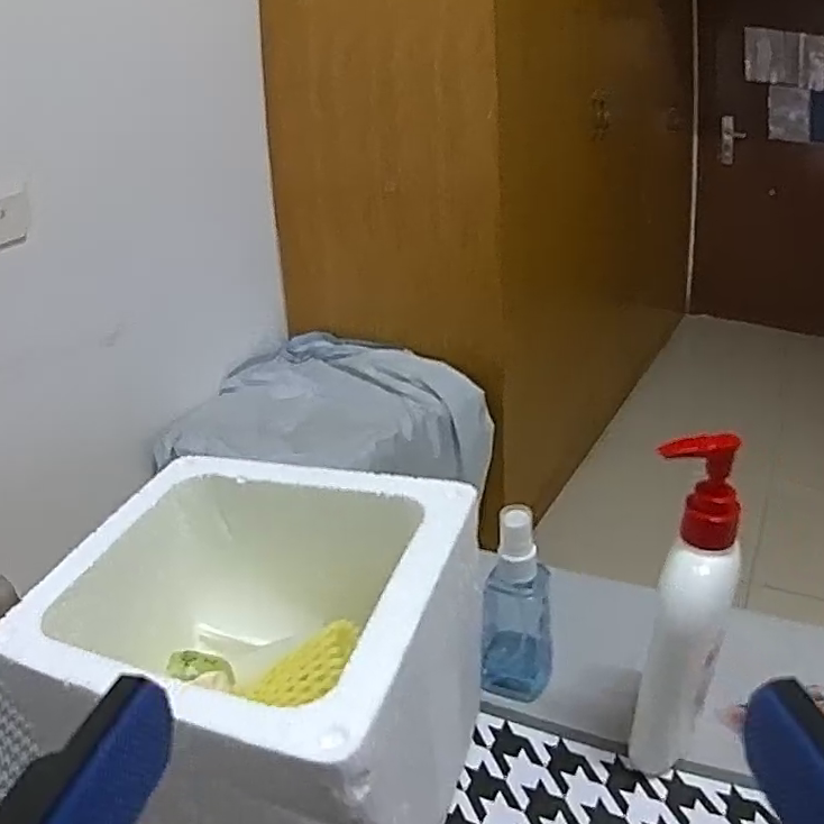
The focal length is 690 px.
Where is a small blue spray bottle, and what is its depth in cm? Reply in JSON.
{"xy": [514, 603], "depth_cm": 39.3}
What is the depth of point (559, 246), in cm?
164.4
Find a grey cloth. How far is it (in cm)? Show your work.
Position in the image: (321, 401)
Edge pixels: (213, 399), (490, 417)
Apparent span = sqrt((490 - 213)**2 + (417 - 399)**2) = 278 px
Actual span ~ 61.3 cm
Distance from the camera = focal length * actual span / apparent span = 690 * 61.3 / 278 = 152.1 cm
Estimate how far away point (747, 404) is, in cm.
257.1
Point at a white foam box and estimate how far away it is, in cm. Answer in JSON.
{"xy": [309, 811], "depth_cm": 22.1}
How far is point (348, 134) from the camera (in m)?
1.36
